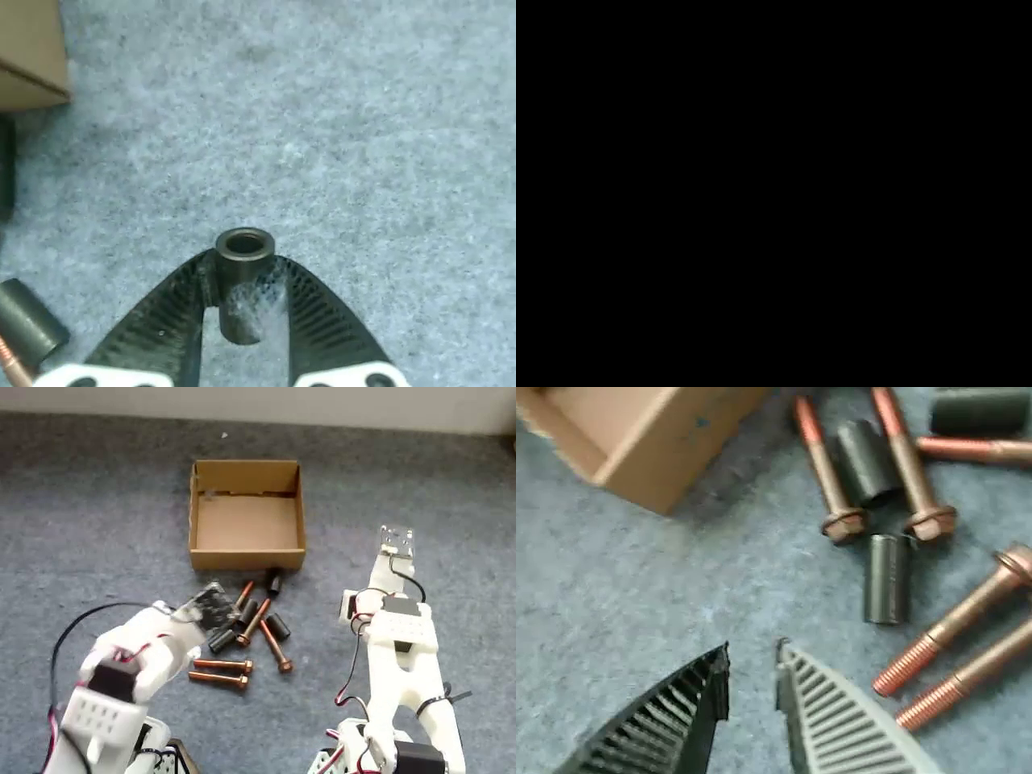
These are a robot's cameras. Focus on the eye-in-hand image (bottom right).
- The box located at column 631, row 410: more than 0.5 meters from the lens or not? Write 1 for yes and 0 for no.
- 0
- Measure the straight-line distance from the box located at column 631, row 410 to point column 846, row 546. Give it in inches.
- 5.6 inches
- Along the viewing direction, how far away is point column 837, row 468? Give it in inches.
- 7.9 inches
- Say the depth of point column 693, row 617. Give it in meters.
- 0.221 meters
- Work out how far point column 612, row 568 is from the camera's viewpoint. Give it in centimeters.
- 24.2 centimeters
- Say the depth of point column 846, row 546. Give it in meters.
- 0.199 meters
